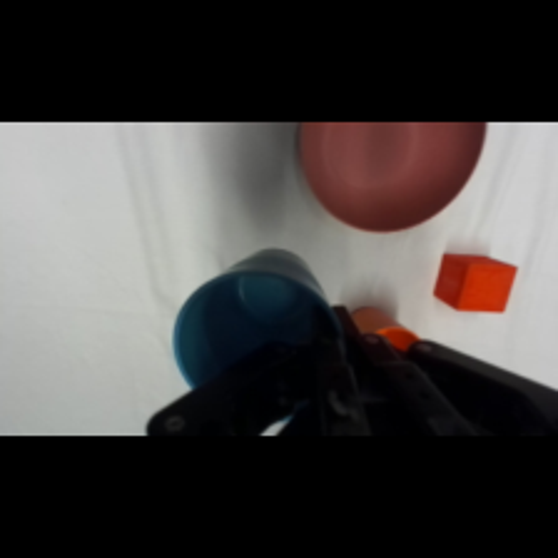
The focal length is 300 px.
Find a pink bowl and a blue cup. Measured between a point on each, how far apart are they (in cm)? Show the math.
Pink bowl: at (379, 178), depth ≈ 34.6 cm
Blue cup: at (272, 295), depth ≈ 20.9 cm
Difference in the image plane ≈ 17.6 cm
Depth difference = 34.6 − 20.9 = 13.7 cm
Total distance = √(difference in the image plane² + depth difference²) = √(17.6² + 13.7²) = 22.3 cm
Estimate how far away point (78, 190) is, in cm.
34.2
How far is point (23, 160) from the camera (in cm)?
33.1
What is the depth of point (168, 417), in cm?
8.3
